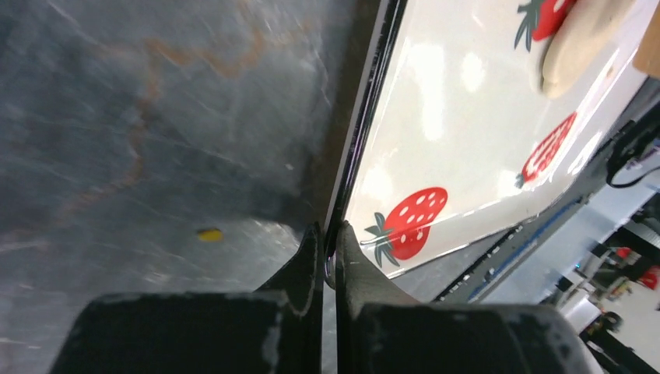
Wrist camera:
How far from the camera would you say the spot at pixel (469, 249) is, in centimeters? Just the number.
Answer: 29.9
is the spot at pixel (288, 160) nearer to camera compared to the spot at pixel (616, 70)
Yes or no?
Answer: yes
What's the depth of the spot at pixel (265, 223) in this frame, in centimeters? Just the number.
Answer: 13.5
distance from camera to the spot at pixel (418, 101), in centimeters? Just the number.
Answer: 14.2
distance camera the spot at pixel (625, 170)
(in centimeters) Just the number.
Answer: 41.7
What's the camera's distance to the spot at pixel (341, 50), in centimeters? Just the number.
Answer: 10.7
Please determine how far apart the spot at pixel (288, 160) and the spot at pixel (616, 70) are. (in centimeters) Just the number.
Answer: 26.7
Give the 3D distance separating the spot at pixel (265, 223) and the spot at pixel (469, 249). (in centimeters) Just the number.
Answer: 22.4
